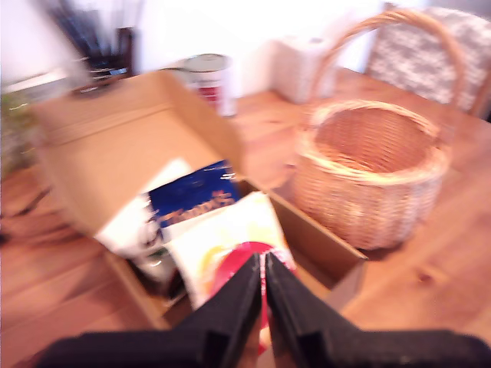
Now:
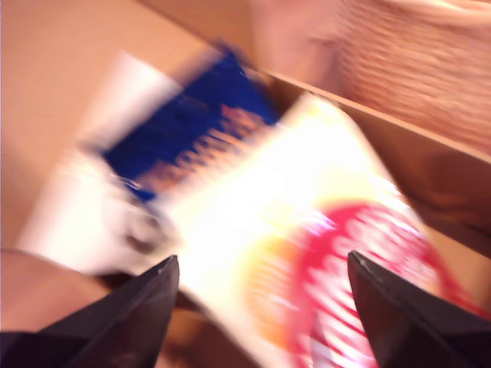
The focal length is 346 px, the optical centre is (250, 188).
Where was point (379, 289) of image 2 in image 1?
on the gripper
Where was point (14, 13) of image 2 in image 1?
[73, 101]
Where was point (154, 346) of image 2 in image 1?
on the gripper
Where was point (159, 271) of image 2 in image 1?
on the gripper
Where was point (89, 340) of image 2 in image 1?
on the gripper
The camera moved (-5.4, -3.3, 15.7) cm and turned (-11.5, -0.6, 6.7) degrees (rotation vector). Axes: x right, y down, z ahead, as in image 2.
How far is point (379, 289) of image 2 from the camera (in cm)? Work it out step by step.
Match in image 1: it moves with the camera, so can't triangulate
Estimated depth ≈ 10.3 cm
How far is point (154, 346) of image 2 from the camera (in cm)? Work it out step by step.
Match in image 1: it moves with the camera, so can't triangulate
Estimated depth ≈ 10.8 cm
